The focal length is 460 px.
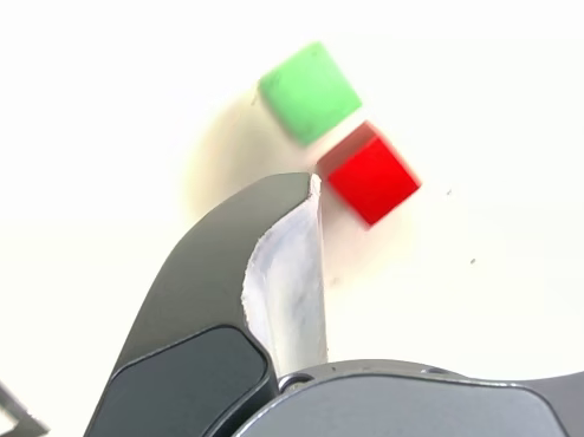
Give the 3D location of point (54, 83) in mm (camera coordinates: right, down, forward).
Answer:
(-132, -76, 263)

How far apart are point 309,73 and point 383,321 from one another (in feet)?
0.637

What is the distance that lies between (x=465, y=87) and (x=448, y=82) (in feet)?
0.037

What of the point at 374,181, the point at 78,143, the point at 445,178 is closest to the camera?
the point at 374,181

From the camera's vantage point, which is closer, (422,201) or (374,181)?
(374,181)

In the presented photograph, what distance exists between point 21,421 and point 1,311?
9.8 centimetres

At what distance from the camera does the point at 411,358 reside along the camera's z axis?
35.4cm

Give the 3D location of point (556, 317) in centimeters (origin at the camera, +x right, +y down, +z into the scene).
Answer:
(20.6, 7.7, 34.8)

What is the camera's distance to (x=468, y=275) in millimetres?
328

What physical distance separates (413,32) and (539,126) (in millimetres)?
104

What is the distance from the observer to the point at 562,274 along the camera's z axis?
33.3 cm

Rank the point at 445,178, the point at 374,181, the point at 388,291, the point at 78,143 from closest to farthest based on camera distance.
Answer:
the point at 374,181, the point at 78,143, the point at 445,178, the point at 388,291

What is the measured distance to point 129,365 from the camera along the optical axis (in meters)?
0.072

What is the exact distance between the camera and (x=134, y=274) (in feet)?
1.022

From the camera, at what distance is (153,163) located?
0.930 ft

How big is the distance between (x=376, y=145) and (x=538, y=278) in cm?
18.2

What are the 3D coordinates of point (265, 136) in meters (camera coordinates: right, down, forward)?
(-0.016, -0.050, 0.281)

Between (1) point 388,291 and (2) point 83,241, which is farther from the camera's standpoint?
(1) point 388,291

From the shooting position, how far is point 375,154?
9.77 inches

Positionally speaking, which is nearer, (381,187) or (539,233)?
(381,187)

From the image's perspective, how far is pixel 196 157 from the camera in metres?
0.283

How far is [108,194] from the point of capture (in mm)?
290

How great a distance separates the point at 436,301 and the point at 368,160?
0.143 m
